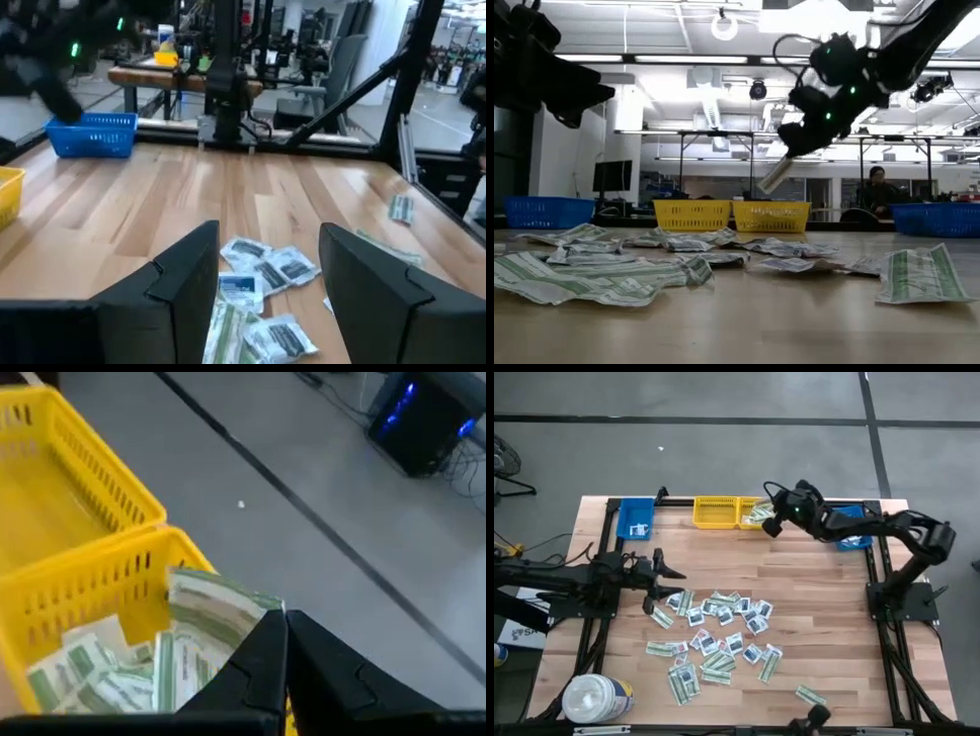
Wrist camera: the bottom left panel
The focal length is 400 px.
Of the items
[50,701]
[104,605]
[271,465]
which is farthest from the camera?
[271,465]

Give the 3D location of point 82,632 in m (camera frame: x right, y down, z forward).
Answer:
(-0.093, 0.045, 0.234)

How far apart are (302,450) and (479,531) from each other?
3.730ft

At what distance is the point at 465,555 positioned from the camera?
2.099 m

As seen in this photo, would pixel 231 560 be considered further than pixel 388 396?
No

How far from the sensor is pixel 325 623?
1469 millimetres

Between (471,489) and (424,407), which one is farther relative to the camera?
(471,489)

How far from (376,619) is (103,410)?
1.498 metres

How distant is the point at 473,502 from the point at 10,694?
2835 millimetres

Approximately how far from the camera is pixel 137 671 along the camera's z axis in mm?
206

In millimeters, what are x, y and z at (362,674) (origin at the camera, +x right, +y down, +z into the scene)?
(20, 21, 68)

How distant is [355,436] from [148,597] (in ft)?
8.280

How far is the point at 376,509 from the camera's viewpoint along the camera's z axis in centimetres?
209.4

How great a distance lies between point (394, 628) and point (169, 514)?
38.90 inches

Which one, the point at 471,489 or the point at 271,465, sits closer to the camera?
the point at 271,465

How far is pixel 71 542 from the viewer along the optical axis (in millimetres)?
281

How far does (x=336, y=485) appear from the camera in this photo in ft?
6.887

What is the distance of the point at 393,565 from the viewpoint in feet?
6.017

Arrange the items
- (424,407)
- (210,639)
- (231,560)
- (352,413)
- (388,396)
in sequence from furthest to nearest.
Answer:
(352,413) > (388,396) > (424,407) > (231,560) > (210,639)

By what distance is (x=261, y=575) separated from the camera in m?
1.520

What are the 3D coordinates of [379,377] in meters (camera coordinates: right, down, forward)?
(1.093, -1.412, 3.187)

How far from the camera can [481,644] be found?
1.681 m

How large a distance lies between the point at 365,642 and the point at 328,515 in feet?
2.190
